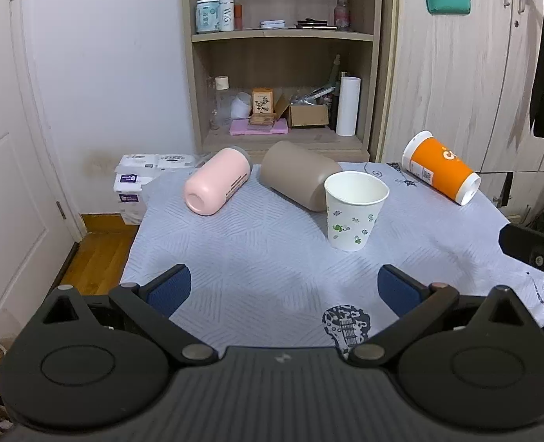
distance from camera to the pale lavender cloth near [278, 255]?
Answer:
34.8 centimetres
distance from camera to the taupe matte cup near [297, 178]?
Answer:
38.7 centimetres
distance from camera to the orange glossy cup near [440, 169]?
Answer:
42.1 centimetres
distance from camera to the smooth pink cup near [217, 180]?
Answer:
38.8 centimetres
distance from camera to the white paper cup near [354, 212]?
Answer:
30.6 centimetres
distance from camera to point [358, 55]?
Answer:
71.3 centimetres
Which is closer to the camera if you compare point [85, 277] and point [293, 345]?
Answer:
Point [293, 345]
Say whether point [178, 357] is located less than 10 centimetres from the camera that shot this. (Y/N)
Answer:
Y
